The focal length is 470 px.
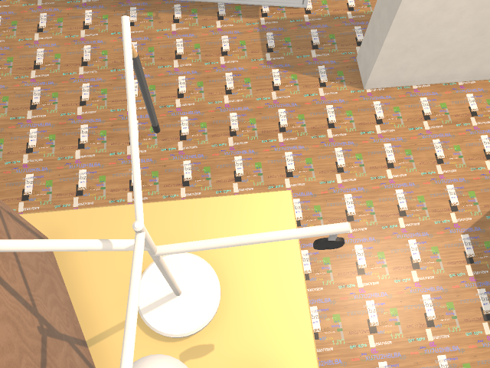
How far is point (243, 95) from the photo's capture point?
1.724m

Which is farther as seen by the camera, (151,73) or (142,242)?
(151,73)

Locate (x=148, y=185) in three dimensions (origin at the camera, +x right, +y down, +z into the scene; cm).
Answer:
(-32.4, 0.6, 157.3)

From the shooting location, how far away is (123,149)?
5.334ft

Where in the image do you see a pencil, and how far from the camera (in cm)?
[145, 90], 41.5 cm

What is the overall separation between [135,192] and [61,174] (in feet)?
4.419

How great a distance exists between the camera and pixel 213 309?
0.578m

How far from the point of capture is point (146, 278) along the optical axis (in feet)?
1.941

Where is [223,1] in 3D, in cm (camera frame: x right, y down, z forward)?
(-8.7, -72.9, 187.5)

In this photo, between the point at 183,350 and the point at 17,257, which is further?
the point at 183,350

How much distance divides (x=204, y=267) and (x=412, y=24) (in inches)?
46.33

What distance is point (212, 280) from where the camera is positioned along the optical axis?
592 millimetres

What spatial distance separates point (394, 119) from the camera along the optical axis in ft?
5.556

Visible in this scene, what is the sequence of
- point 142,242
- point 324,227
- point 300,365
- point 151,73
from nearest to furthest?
1. point 142,242
2. point 324,227
3. point 300,365
4. point 151,73

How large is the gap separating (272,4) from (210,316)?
1.594 m

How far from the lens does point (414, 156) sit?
1.635 metres

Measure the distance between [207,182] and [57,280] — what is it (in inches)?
40.16

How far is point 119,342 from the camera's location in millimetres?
574
